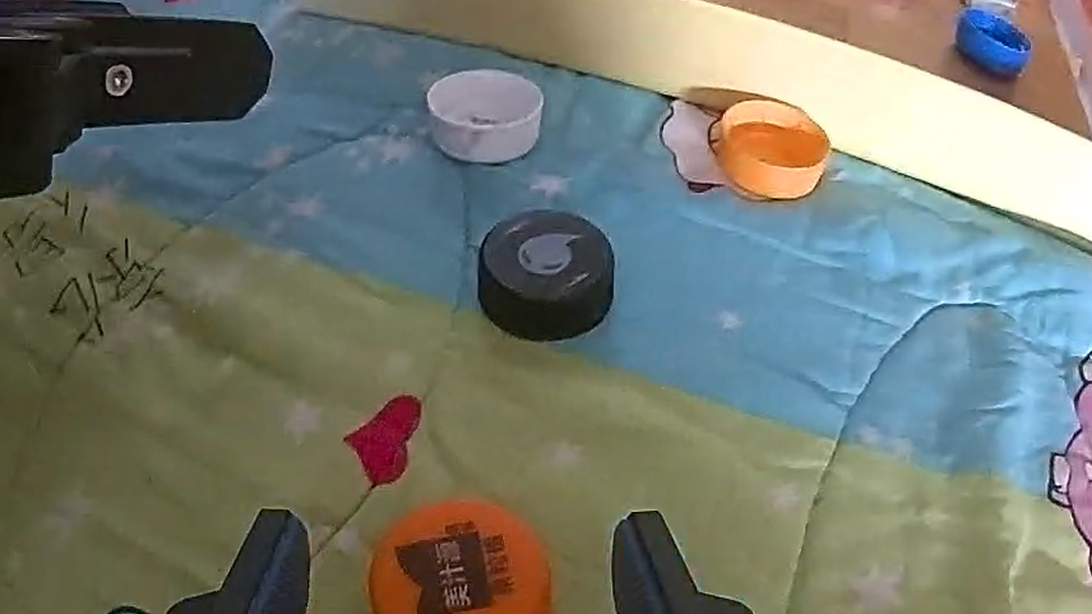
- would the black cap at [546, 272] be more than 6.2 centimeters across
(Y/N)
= N
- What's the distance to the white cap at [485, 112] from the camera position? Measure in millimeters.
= 202
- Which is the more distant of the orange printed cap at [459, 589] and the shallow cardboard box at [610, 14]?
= shallow cardboard box
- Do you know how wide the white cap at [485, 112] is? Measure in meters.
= 0.029
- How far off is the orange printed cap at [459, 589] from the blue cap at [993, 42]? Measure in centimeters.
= 25.6
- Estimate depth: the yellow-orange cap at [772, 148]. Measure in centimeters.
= 19.4
